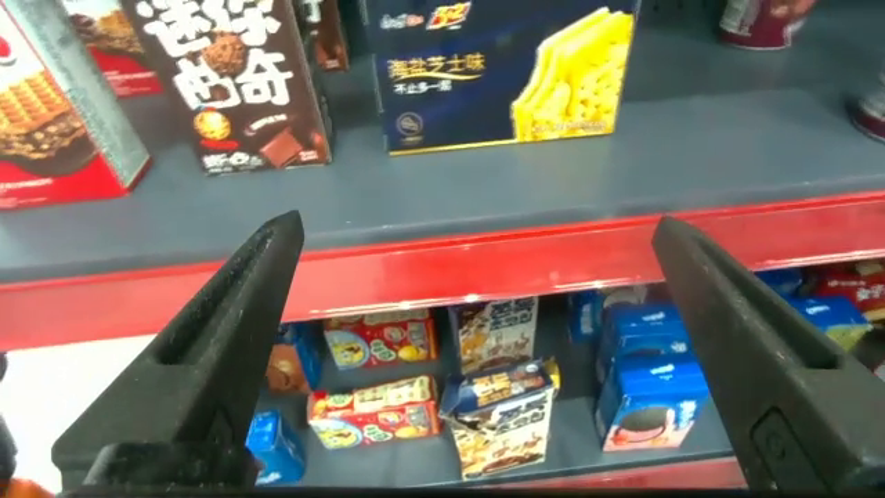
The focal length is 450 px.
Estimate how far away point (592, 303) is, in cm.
58.1
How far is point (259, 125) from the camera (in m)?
0.265
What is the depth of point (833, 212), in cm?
25.6
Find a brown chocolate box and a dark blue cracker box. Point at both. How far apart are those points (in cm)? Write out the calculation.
Brown chocolate box: at (228, 83), depth: about 24.3 cm
Dark blue cracker box: at (498, 76), depth: about 27.3 cm
Gap in the image plane: about 15.1 cm
Depth gap = 27.3 - 24.3 = 3.0 cm
Total distance = sqrt(gap in the image plane^2 + depth gap^2) = sqrt(15.1^2 + 3.0^2) = 15.4 cm
